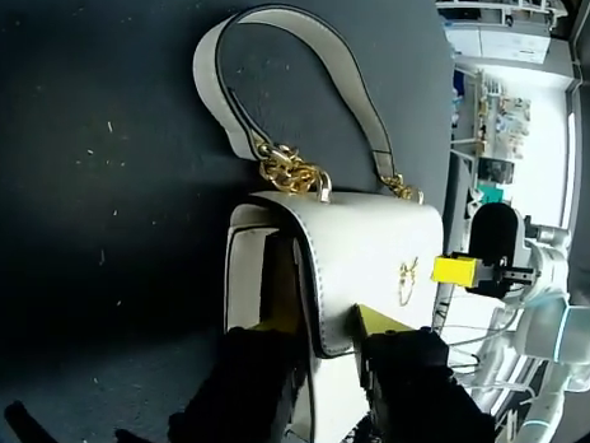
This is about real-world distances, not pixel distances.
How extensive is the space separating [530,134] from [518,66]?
1.288 m

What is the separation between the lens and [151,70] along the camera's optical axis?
72 millimetres

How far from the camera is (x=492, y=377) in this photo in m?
1.214

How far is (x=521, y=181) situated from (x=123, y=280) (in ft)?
17.365

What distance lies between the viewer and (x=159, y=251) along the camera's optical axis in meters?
0.091

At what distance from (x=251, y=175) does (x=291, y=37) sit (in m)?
0.076

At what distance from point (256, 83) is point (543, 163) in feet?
17.667

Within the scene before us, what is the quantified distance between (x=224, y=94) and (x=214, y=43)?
0.020m

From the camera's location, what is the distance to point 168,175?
0.089m

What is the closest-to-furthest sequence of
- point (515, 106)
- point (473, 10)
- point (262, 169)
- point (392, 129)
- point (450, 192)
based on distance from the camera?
point (262, 169) → point (392, 129) → point (450, 192) → point (473, 10) → point (515, 106)

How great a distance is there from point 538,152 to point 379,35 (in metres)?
5.226

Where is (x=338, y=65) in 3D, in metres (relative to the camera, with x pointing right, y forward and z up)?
(0.024, 0.143, 0.095)

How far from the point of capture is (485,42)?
2.529 meters

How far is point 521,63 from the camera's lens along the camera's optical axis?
2.562m

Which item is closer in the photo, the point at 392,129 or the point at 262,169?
the point at 262,169

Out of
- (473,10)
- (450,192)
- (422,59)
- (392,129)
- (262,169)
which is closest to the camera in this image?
(262,169)

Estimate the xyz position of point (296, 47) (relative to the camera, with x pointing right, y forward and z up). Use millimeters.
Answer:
(-2, 122, 92)

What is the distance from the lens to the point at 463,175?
1.064 m

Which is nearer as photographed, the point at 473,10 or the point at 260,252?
the point at 260,252

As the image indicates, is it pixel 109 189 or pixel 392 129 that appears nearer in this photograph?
pixel 109 189

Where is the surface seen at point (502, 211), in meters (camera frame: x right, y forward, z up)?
(0.243, 0.248, 0.010)

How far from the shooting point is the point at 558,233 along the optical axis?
824 millimetres

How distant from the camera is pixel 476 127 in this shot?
140.20 inches
